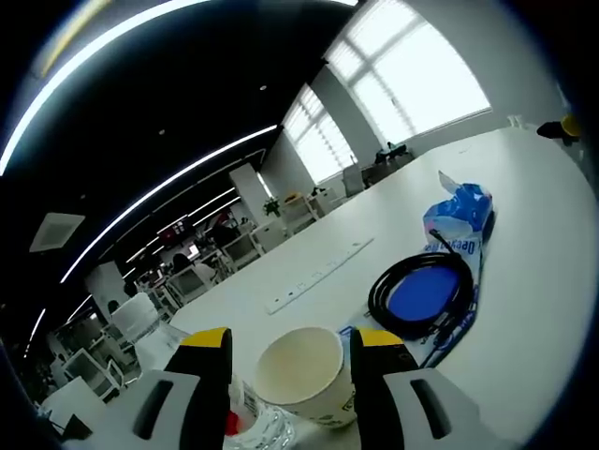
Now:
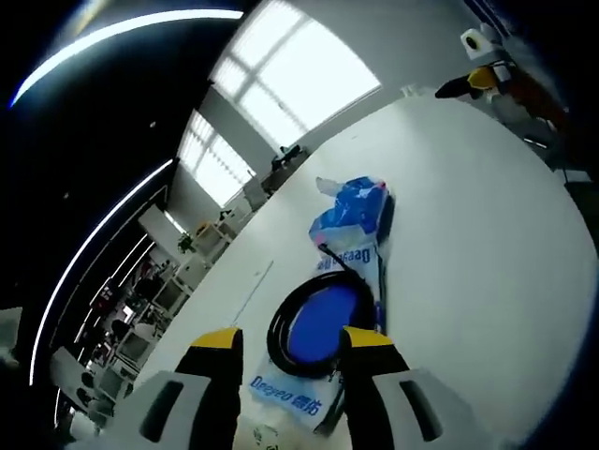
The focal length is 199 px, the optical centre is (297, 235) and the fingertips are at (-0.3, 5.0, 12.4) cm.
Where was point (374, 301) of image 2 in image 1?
[473, 284]
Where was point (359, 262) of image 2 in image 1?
[465, 251]
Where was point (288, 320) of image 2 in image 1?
[390, 285]
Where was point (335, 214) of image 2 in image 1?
[451, 206]
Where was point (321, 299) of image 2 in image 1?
[424, 274]
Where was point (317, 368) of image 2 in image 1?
[413, 330]
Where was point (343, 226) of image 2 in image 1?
[455, 218]
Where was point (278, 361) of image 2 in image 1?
[376, 315]
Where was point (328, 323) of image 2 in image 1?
[429, 294]
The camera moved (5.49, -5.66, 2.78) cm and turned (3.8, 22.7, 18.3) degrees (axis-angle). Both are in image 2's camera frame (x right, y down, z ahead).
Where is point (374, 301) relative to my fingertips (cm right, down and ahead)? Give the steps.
Same point in image 1: (473, 284)
Lens distortion: too large to triangulate
Estimated depth ≈ 19.6 cm
Right of the camera ≈ 8.3 cm
Down from the camera ≈ 7.1 cm
Offset = (right, down, depth) − fingertips = (8.3, 7.1, 19.6) − (-0.3, 5.0, 12.4) = (8.6, 2.1, 7.2) cm
Between the fingers? no
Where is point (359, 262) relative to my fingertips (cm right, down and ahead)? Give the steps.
Same point in image 1: (465, 251)
Lens distortion: too large to triangulate
Estimated depth ≈ 25.6 cm
Right of the camera ≈ 8.4 cm
Down from the camera ≈ 3.5 cm
Offset = (right, down, depth) − fingertips = (8.4, 3.5, 25.6) − (-0.3, 5.0, 12.4) = (8.7, -1.5, 13.2) cm
Between the fingers? no
